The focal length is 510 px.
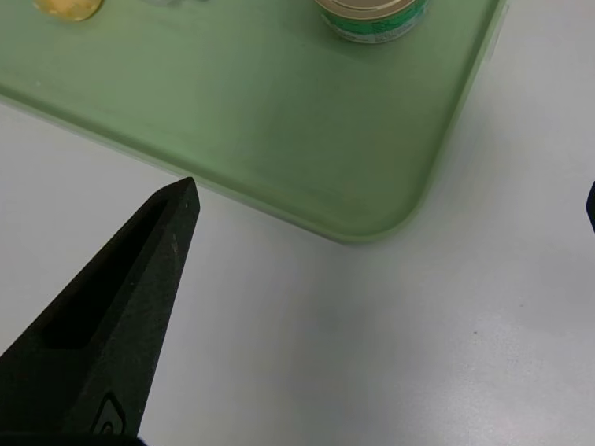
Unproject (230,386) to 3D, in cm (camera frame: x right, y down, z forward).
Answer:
(-3.4, 8.5, 27.2)

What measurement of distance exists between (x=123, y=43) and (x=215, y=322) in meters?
0.160

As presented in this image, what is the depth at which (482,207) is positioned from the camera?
0.802ft

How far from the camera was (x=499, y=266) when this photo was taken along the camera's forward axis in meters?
0.242

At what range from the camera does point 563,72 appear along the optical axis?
237 mm

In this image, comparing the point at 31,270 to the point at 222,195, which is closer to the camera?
the point at 222,195

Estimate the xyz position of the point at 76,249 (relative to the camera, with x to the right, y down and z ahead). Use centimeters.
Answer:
(-12.0, 1.5, 29.3)

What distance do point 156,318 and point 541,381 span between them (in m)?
0.208

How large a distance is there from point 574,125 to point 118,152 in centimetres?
23.8

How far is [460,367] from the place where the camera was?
24.5cm

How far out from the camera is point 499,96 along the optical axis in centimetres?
24.4

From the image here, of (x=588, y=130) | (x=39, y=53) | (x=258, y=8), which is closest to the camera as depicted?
(x=588, y=130)

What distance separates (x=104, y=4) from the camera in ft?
0.954

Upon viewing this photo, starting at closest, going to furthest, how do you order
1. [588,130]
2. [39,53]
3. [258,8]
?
[588,130] < [258,8] < [39,53]

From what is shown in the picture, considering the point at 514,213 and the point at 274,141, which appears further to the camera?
the point at 274,141

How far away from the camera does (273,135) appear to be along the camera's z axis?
10.54 inches

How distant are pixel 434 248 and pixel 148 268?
7.23 inches

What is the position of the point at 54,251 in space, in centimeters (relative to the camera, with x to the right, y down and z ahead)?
(-13.4, 1.6, 29.7)

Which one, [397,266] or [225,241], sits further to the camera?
[225,241]

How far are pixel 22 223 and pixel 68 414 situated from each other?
26.8cm

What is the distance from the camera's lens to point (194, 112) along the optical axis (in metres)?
0.278

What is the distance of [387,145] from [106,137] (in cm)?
15.3

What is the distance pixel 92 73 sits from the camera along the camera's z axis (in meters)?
0.292
